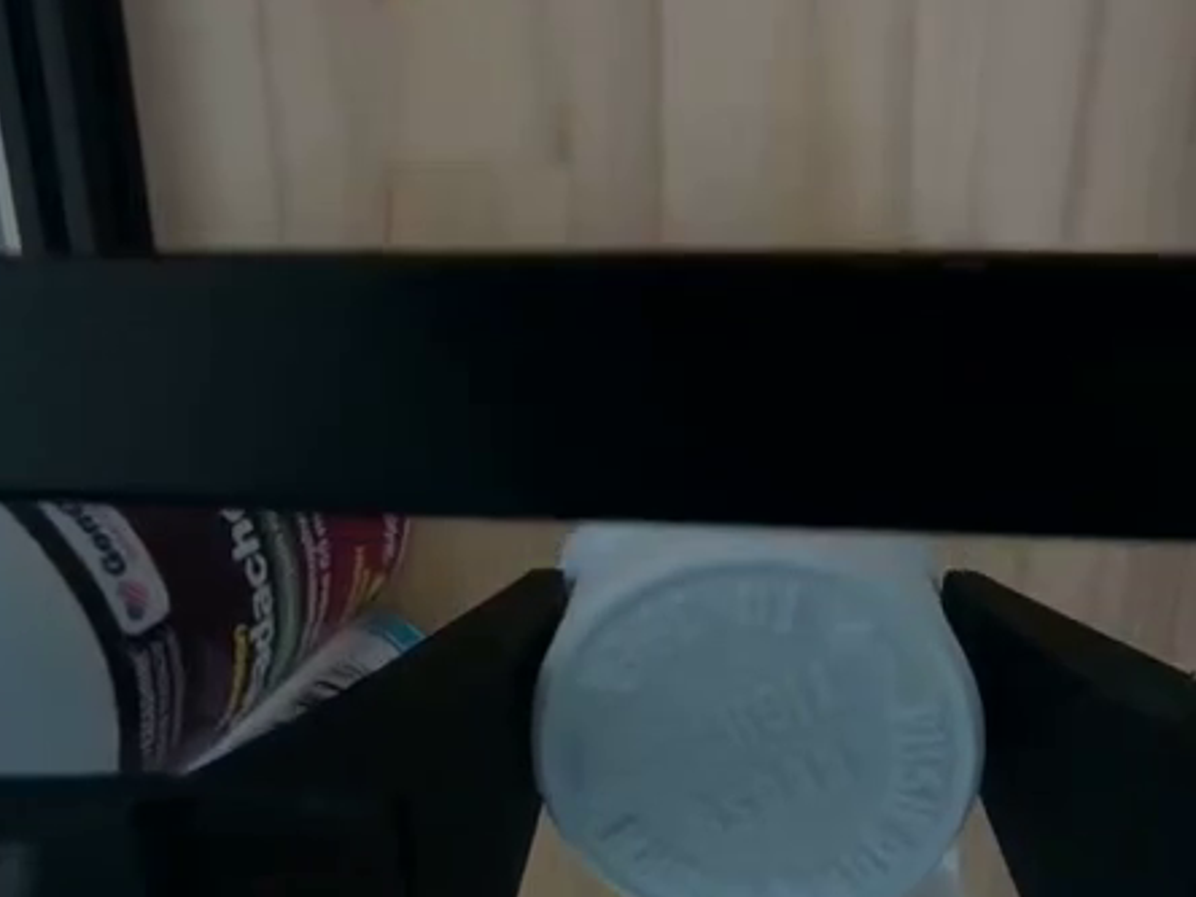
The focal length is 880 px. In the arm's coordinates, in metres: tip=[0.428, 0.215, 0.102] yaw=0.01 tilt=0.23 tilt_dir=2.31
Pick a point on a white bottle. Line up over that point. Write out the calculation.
White bottle: at (750, 742)
Where the gripper would land: (769, 618)
Gap right in the image ≈ 0.001 m
Gap up in the image ≈ -0.002 m
Image right, in the arm's axes = (cos(yaw), sin(yaw)) = (cos(0.01), sin(0.01)) = (1.000, 0.010)
Image up, in the arm's axes = (-sin(yaw), cos(yaw)) = (-0.010, 1.000)
Move = gap right × image right + gap up × image up = 0.001 × (1.000, 0.010) + (-0.002) × (-0.010, 1.000) = (0.001, -0.002) m
Goal = tip + move = (0.428, 0.215) + (0.001, -0.002) = (0.429, 0.213) m
Length of the move = √(0.001² + (-0.002)²) = 0.002 m
Lined up before the move (within 0.02 m)? 0.002 < 0.02, so yes
